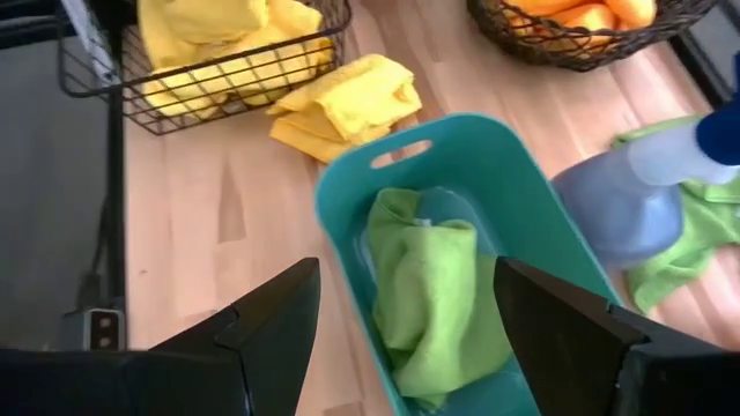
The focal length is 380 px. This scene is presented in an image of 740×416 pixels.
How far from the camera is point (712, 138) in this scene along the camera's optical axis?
0.20 m

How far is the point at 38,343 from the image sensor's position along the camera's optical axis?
38.0 centimetres

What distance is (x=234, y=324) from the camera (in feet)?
0.22

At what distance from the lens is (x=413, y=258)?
29.5cm

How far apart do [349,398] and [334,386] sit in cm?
1.8

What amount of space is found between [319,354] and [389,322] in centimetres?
10.5

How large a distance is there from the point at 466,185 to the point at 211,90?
30.2cm

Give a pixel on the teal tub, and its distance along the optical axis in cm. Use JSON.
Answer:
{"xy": [348, 186], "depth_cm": 35.3}

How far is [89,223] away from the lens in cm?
42.4

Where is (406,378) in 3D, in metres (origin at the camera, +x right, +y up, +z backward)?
(0.023, -0.135, -0.300)

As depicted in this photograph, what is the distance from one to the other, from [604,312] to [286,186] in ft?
1.32

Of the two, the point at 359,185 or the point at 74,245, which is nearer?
the point at 359,185

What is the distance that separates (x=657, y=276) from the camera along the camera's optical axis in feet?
1.26

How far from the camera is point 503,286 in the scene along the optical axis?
101 millimetres

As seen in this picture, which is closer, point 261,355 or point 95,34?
point 261,355

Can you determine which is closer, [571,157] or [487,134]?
[487,134]

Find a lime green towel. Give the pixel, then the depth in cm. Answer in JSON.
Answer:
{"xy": [428, 290], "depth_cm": 27.9}

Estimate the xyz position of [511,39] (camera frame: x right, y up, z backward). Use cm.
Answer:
(16.3, 20.6, -45.2)

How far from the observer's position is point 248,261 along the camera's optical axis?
1.348 ft
